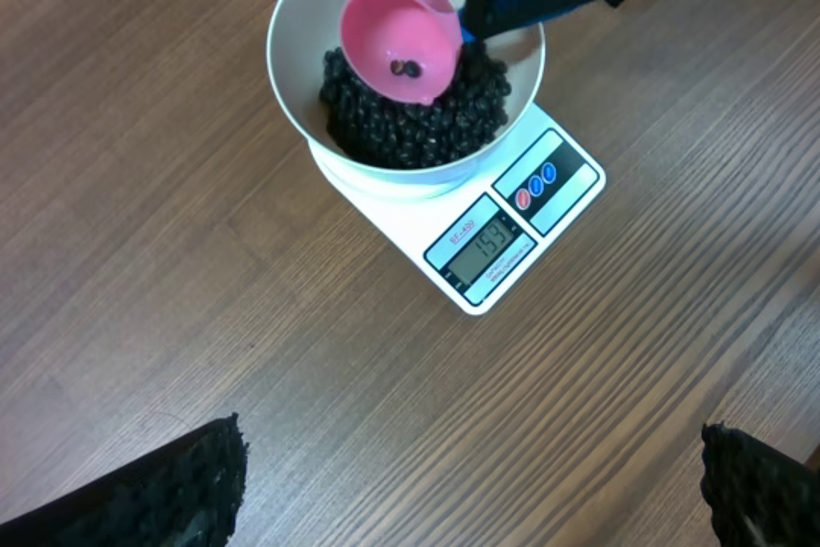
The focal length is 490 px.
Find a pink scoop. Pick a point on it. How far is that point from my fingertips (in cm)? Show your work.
Where the fingertips would meet: pixel (479, 448), depth ≈ 9.5 cm
Pink scoop: pixel (403, 31), depth ≈ 29.0 cm
Ahead = object depth - fingertip depth = 29.0 - 9.5 = 19.5 cm
Right of the fingertips ≈ -4.7 cm
Down from the fingertips ≈ -17.7 cm
Total distance = √(ahead² + right² + down²) = √(19.5² + (-4.7)² + (-17.7)²) = 26.8 cm
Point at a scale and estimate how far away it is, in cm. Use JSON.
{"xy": [474, 228], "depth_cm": 36.1}
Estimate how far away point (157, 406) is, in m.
0.352
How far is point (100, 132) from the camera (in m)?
0.385
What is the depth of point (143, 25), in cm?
40.2
